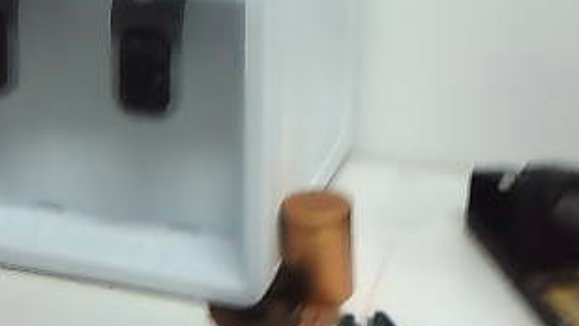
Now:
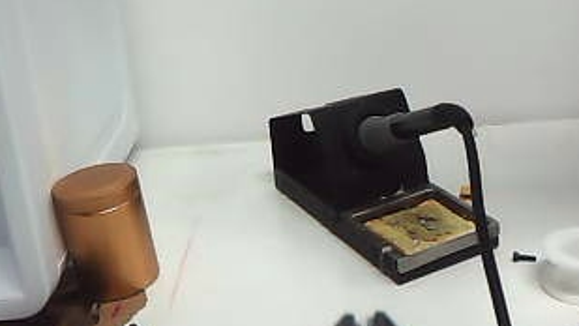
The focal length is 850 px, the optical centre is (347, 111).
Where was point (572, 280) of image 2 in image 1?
out of view
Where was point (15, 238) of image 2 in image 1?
[247, 239]
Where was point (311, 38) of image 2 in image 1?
[525, 92]
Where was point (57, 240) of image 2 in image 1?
[278, 245]
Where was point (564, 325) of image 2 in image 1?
out of view
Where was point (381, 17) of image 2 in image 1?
out of view
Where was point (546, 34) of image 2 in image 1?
out of view
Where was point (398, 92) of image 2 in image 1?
out of view
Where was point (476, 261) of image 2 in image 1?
out of view
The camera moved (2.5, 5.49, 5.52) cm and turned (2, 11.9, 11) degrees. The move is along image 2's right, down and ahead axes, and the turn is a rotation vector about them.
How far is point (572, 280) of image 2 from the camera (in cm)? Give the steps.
Match in image 1: out of view, so can't triangulate
Depth: about 47.3 cm
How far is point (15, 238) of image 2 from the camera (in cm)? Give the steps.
Match in image 1: (247, 239)
Lens distortion: small
Without the rotation = (247, 239) rotated by (-2, -11.9, -11) degrees = (92, 311)
Disparity in x = 92 - 15 = 77 px
Pixels from centre = 92 - 347 = -255 px
Depth = (focal length * move right - pixels from centre * move ahead) / disparity = (850 * 2.5 - (-255) * 5.52) / 77 = (2125 - (-1407.6)) / 77 = 3532.6 / 77 = 45.9 cm
